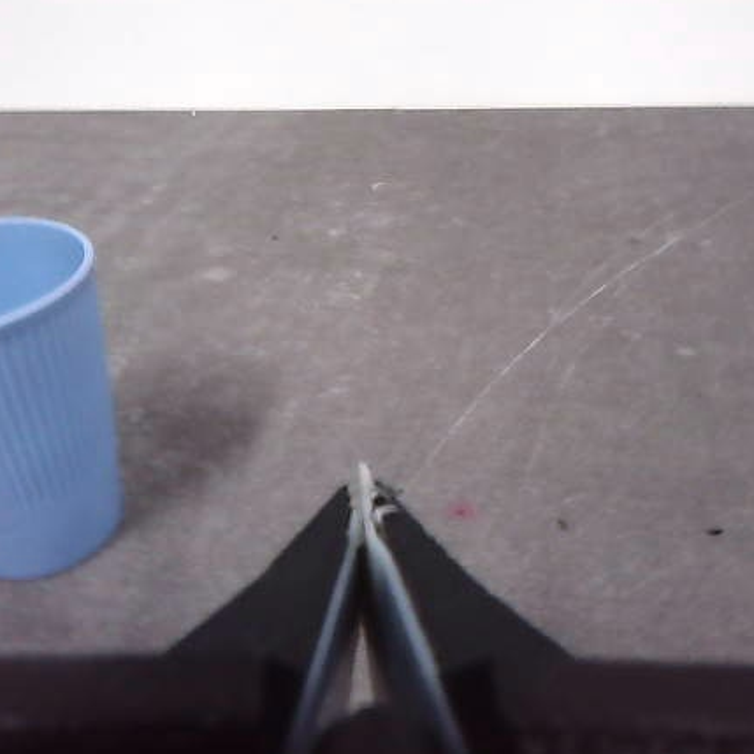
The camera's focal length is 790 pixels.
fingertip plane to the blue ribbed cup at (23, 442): 102mm
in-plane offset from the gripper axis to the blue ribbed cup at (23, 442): Left 104mm / down 41mm
